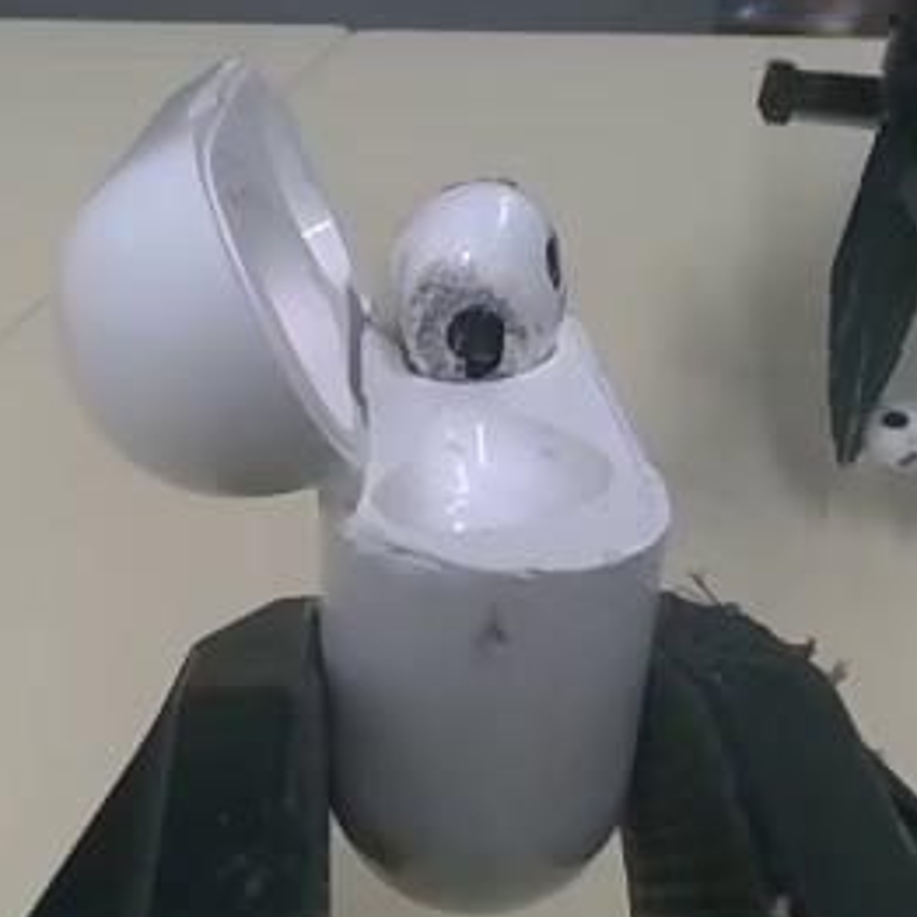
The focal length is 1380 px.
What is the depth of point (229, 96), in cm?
8.1
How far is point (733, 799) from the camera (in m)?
0.07
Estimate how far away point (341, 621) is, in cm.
8.0
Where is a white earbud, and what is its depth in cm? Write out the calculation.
Position in the image: (477, 288)
Edge pixels: (477, 183), (477, 379)
Size in the image = 379 − 183 = 196 px
Physical size ≈ 1.2 cm
Distance from the camera = focal length × physical size / size in the image = 1380 × 1.2 / 196 = 8.4 cm
